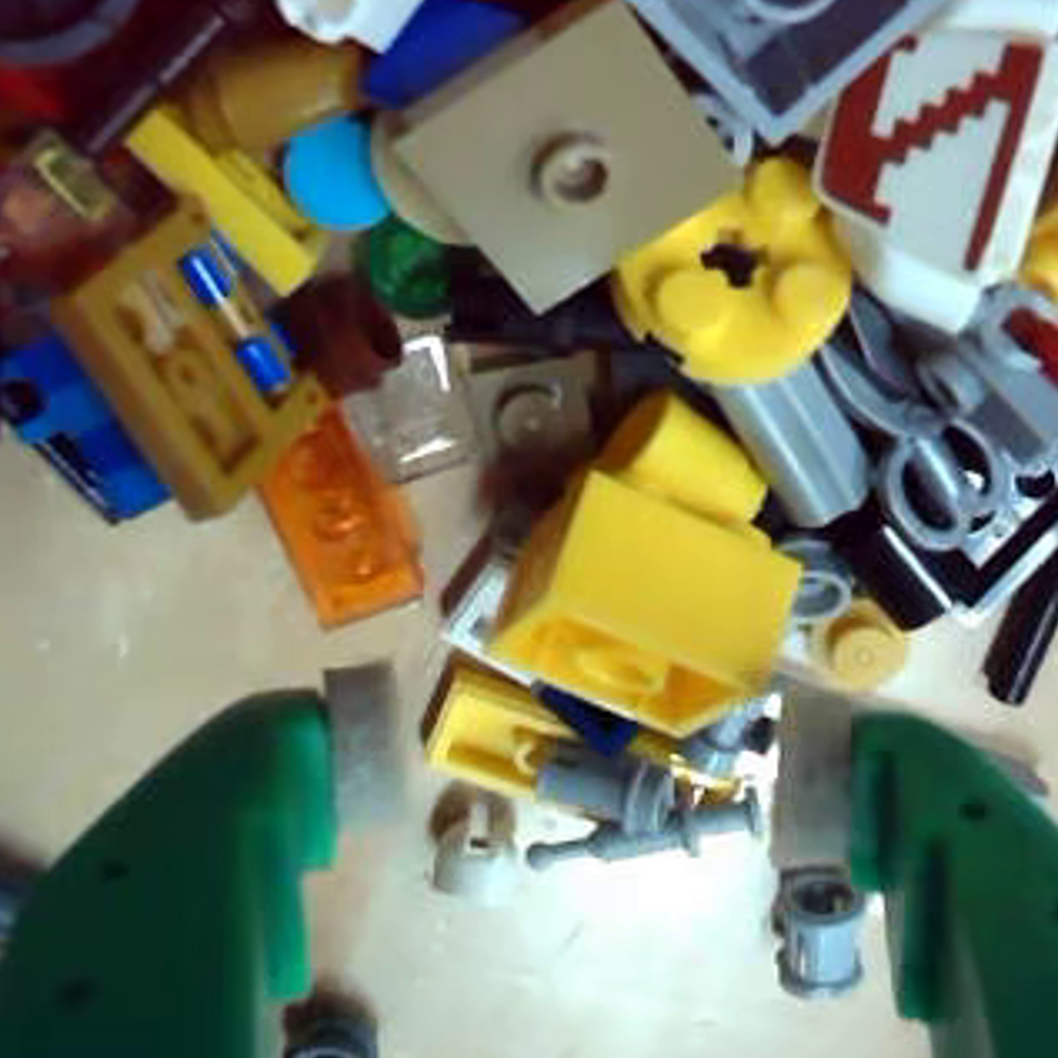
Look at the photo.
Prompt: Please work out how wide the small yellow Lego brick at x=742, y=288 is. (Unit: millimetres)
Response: approx. 15 mm

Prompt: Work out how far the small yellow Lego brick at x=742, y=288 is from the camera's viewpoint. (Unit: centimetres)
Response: approx. 8.6 cm

